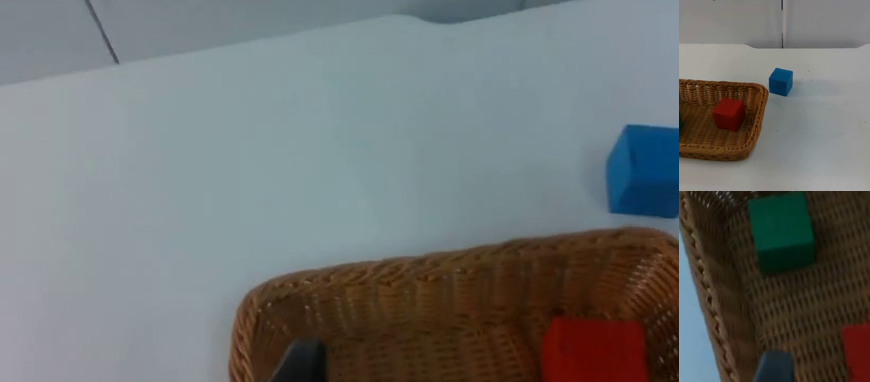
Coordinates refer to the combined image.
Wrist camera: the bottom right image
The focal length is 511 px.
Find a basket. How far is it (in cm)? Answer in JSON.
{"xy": [698, 239], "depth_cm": 42.1}
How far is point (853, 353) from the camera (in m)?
0.372
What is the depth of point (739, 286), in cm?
45.4
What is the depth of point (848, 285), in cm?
44.7
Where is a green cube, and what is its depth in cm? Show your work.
Position in the image: (782, 231)
Edges: (774, 195), (790, 269)
Size in the image = √((790 - 774)² + (269 - 195)²) = 76 px
Real size ≈ 6.8 cm
Depth = focal length · real size / size in the image = 511 · 6.8 / 76 = 45.7 cm
